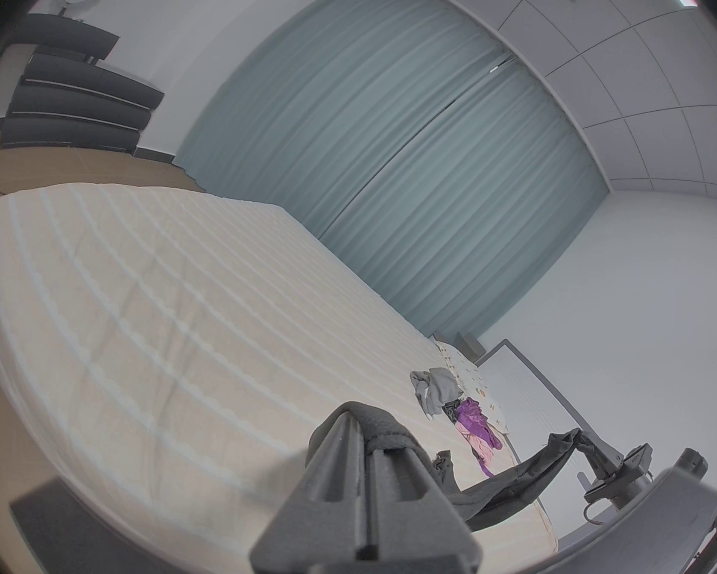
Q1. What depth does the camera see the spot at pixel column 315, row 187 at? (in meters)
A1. 1.64 m.

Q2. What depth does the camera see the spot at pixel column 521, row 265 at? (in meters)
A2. 1.71 m.

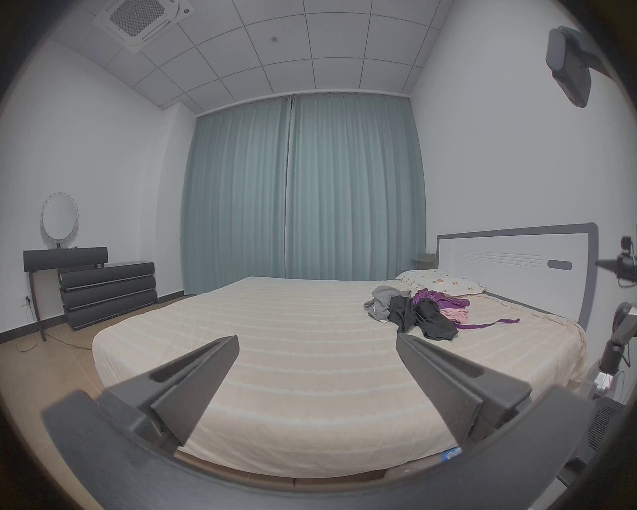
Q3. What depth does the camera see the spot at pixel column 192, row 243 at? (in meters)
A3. 2.10 m.

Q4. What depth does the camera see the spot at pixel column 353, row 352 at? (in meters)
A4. 0.49 m.

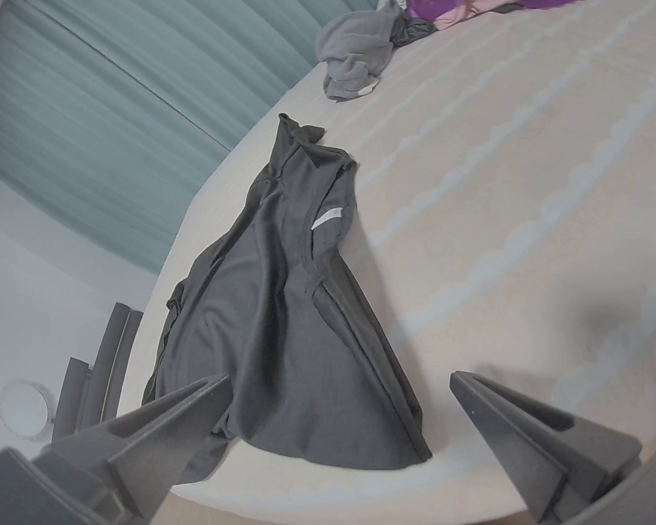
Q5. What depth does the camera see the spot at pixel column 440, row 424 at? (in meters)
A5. 0.10 m.

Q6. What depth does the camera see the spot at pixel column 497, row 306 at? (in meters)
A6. 0.11 m.

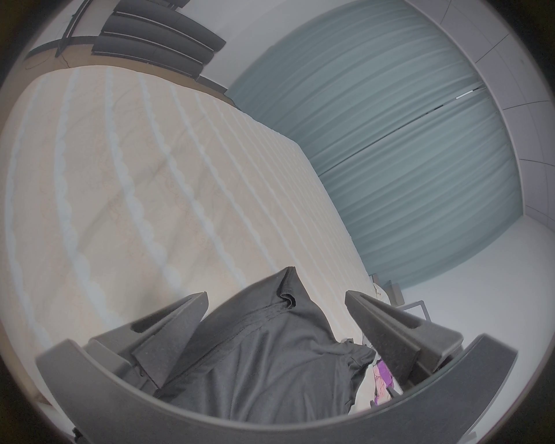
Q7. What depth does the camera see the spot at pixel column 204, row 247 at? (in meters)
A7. 0.18 m.

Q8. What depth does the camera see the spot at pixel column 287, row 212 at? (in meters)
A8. 0.41 m.

